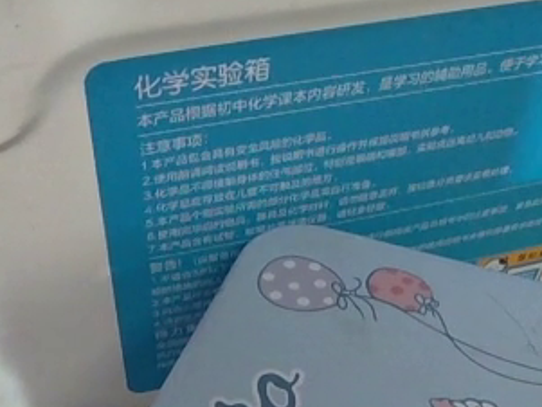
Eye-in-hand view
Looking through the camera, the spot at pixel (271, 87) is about 14.0 centimeters away.
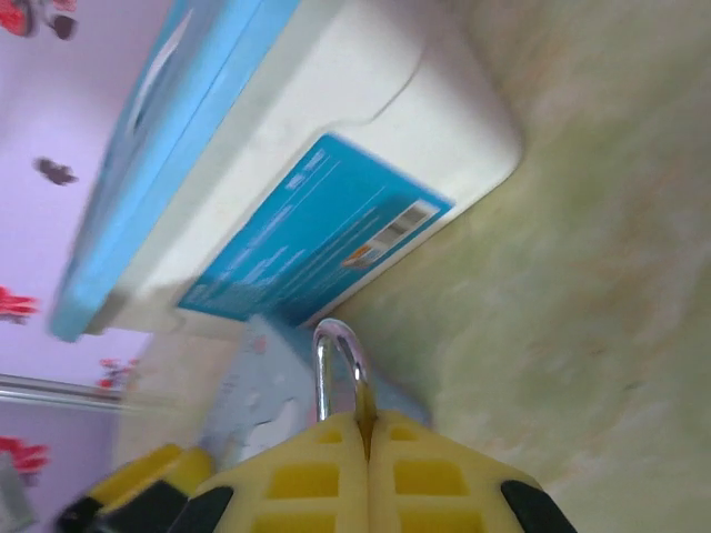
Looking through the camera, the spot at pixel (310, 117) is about 19.1 centimeters away.
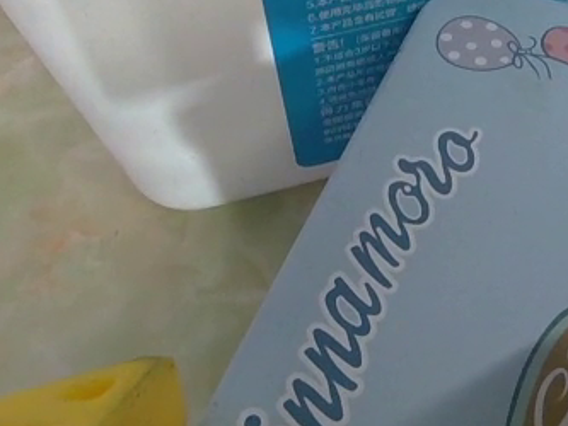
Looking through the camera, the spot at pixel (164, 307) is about 19.7 centimeters away.
